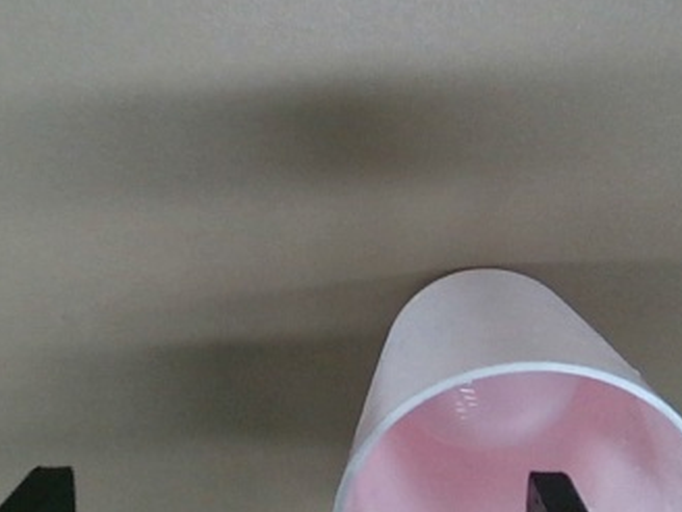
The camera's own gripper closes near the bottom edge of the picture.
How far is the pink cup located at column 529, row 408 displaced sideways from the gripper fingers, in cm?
Roughly 6.2 cm to the right.

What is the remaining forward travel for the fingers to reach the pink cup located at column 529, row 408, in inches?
3.0 in in the pointing direction.

